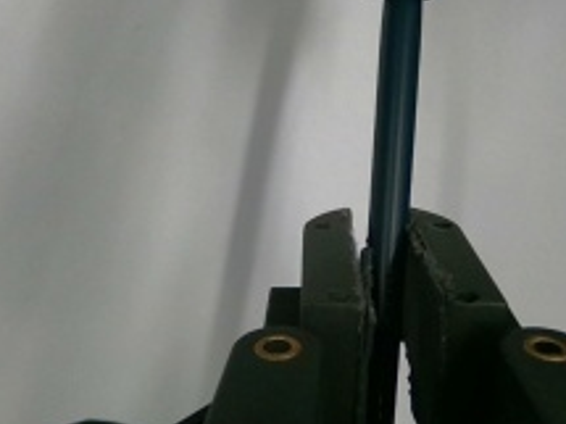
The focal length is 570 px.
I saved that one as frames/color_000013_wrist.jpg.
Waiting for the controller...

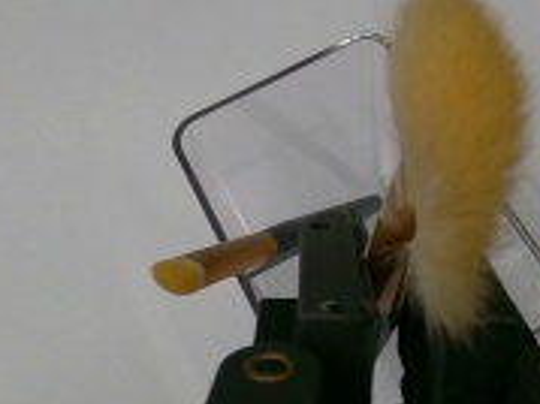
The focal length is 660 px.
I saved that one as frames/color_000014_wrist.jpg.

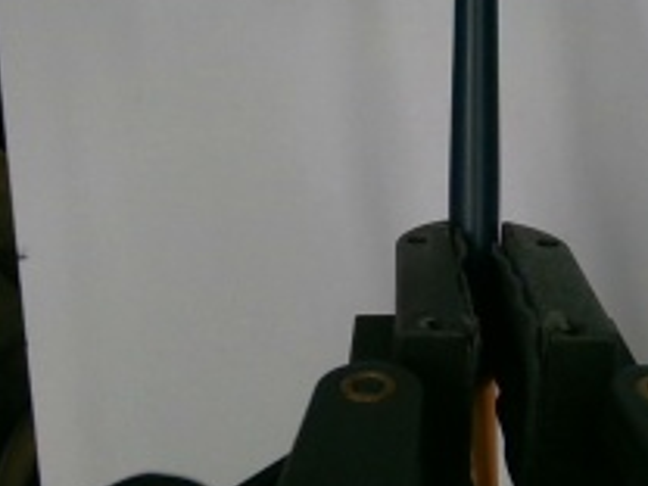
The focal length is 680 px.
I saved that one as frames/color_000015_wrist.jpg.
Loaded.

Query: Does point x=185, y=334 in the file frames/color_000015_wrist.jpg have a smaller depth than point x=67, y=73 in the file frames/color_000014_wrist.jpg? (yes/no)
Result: Yes.
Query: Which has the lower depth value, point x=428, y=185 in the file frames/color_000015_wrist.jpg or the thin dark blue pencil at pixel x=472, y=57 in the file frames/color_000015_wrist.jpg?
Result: The thin dark blue pencil at pixel x=472, y=57 in the file frames/color_000015_wrist.jpg.
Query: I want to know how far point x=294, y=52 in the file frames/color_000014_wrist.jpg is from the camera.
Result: 29.2 cm.
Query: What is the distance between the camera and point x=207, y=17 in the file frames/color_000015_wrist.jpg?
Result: 20.6 cm.
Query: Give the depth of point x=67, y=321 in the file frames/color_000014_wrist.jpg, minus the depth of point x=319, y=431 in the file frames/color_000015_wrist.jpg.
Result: 19.1 cm.
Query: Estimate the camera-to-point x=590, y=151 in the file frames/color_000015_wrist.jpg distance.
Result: 16.8 cm.
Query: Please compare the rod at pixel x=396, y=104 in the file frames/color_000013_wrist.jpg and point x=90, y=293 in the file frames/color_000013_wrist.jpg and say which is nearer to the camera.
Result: The rod at pixel x=396, y=104 in the file frames/color_000013_wrist.jpg.
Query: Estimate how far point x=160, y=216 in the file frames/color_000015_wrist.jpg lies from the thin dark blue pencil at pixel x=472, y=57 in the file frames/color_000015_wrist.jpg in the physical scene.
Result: 12.3 cm.
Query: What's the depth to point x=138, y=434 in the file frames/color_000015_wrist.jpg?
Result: 18.7 cm.
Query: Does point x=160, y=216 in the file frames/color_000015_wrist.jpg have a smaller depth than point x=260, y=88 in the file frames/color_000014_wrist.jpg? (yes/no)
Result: No.
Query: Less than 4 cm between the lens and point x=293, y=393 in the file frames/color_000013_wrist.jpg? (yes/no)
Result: No.
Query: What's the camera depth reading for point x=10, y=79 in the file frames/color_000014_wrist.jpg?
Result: 31.0 cm.
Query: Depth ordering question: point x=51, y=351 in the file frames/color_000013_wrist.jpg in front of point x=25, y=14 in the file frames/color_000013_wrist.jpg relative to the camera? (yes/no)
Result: Yes.
